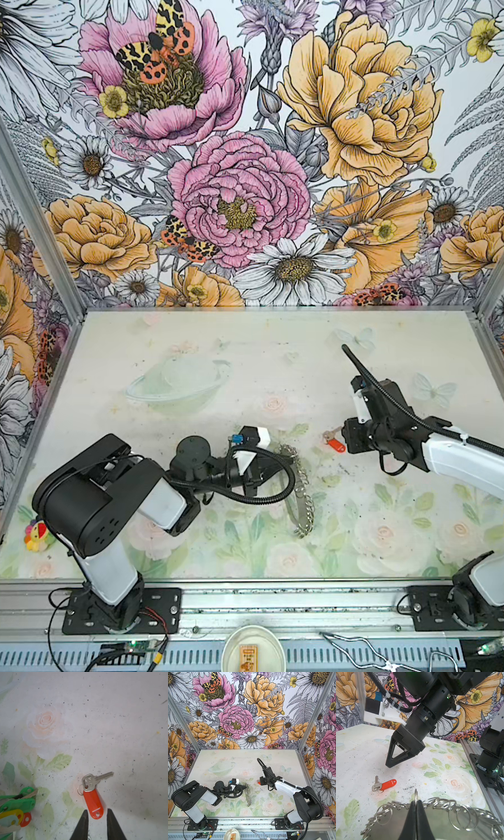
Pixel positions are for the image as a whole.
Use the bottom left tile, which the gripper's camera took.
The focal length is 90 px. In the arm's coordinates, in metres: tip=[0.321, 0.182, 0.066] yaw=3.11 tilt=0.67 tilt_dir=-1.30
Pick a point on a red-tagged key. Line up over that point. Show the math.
Red-tagged key: at (92, 800)
Spot straight below the gripper: (104, 801)
Error right in the picture ≈ -0.017 m
Error up in the picture ≈ 0.002 m
Picture right, in the arm's axes = (cos(yaw), sin(yaw)) = (cos(3.11), sin(3.11)) = (-1.000, 0.032)
Picture up, in the arm's axes = (-sin(yaw), cos(yaw)) = (-0.032, -1.000)
Move = error right · picture right + error up · picture up = -0.017 · (-1.000, 0.032) + 0.002 · (-0.032, -1.000) = (0.017, -0.003) m
Target = tip + move = (0.321, 0.182) + (0.017, -0.003) = (0.338, 0.179) m
Length of the move = √(0.017² + (-0.003)²) = 0.017 m
Lined up already (within 0.02 m)? 0.017 < 0.02, so yes
